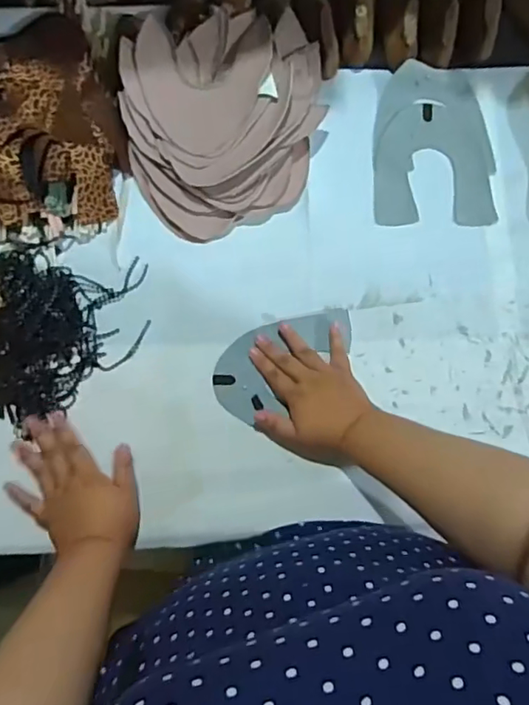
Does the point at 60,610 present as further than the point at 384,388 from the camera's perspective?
No

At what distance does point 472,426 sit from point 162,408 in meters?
0.358

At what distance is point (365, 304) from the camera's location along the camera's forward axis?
0.667 m

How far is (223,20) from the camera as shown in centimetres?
65.5

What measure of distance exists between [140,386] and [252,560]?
0.827 feet

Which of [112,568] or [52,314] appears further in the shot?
[52,314]

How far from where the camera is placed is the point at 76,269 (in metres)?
0.670

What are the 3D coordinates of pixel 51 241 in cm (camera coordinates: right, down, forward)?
(-26.0, -13.5, 67.4)

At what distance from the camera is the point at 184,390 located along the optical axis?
2.086 ft

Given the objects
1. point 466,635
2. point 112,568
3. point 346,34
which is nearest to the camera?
point 466,635

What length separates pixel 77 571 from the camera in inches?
19.90

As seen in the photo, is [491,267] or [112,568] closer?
[112,568]

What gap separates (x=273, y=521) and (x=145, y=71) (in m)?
0.542

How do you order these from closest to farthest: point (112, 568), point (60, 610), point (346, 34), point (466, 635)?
point (466, 635)
point (60, 610)
point (112, 568)
point (346, 34)

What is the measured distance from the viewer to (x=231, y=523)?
0.595 meters

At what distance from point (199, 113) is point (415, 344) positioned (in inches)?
14.90

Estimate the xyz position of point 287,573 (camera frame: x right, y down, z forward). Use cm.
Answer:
(1.7, 17.0, 42.5)

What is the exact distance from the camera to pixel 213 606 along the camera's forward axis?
1.390 ft

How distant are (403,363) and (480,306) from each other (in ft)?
0.398

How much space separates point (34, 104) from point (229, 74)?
8.95 inches

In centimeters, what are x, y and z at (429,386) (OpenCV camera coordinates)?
(19.4, 4.0, 65.1)

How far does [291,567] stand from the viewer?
433 millimetres

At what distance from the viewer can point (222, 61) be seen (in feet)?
2.158
